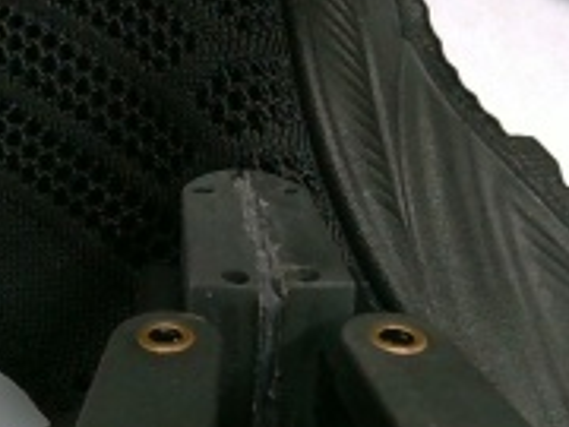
1. Distance of point x=11, y=393 from the lens, in cm? Digits only.
15.0
2. depth from camera for point x=222, y=14
Answer in cm. Digits only.
11.7
3. Can you measure point x=324, y=30 to point x=52, y=150, in cm? Digits only.
5.0
4. Between point x=86, y=17 and point x=222, y=14, how far is it, in cm? Digits only.
2.4
5. How far into the scene is point x=86, y=17, counting from the camera, in cm? Digits only.
11.5
